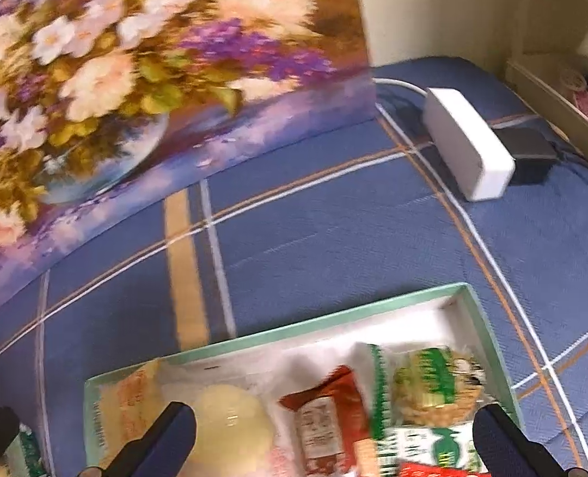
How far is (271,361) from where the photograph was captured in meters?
0.215

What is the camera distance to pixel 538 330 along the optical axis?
0.185 metres

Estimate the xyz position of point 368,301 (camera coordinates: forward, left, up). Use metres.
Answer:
(0.228, -0.053, -0.044)

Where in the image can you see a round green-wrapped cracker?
(434, 386)

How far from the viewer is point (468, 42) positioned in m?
0.380

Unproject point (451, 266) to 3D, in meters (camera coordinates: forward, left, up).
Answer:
(0.229, -0.116, -0.018)

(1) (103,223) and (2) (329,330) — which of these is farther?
(1) (103,223)

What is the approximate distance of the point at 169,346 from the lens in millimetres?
245

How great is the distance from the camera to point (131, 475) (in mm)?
58

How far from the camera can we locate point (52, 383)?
255 millimetres

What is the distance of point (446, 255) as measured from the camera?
0.234m

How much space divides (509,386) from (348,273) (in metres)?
0.138

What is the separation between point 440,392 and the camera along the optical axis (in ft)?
0.477

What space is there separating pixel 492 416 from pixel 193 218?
293mm

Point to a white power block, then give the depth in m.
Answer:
(467, 141), 0.236 m

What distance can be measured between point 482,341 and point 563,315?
0.277ft

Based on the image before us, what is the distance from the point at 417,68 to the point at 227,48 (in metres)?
0.261

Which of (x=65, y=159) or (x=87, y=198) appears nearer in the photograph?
(x=65, y=159)

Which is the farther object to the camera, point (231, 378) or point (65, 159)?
point (65, 159)

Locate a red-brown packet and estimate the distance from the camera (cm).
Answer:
(331, 439), 14.6 cm

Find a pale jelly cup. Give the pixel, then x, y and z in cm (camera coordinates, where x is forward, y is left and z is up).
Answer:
(230, 429), at (16.0, 3.8, -10.3)
